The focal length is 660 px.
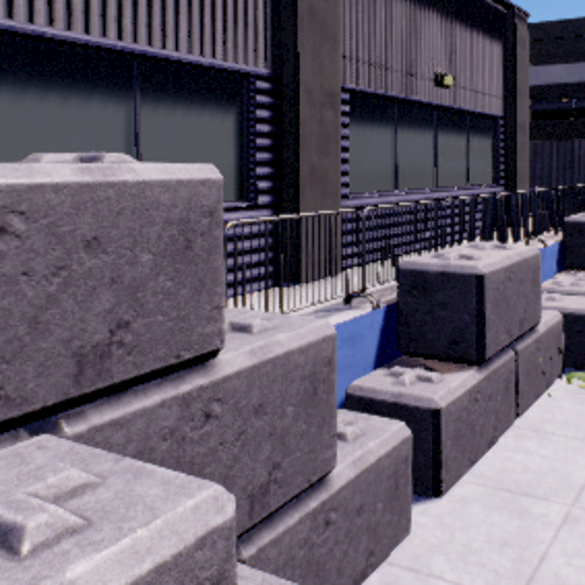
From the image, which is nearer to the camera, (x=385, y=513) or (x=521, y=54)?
(x=385, y=513)

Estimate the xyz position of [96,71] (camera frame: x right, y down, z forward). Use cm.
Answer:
(-173, -202, 606)

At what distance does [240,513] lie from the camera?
3842 mm

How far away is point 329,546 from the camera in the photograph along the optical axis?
4560mm

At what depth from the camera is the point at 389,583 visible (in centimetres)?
489

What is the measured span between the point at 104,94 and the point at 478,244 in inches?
175

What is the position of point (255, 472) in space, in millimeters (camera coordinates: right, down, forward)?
(-156, 918, 3898)

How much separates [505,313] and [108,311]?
4942 mm

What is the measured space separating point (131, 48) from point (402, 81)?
521 cm

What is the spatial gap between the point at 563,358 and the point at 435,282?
3.30 m

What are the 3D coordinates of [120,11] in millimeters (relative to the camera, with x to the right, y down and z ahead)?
(-1543, -2582, 6008)

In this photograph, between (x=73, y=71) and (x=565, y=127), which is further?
(x=565, y=127)

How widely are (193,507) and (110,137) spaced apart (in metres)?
4.80

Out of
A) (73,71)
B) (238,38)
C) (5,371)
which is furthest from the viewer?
(238,38)

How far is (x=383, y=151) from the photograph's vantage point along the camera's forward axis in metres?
10.1

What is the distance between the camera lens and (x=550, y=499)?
5735 mm

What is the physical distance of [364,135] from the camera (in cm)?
961

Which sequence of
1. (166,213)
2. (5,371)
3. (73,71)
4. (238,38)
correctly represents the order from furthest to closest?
(238,38), (73,71), (166,213), (5,371)

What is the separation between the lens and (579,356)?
894 centimetres

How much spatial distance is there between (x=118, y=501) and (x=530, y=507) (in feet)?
14.4

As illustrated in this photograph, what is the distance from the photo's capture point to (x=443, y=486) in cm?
593

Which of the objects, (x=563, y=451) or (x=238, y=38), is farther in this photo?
(x=238, y=38)

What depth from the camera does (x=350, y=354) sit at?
21.1 feet
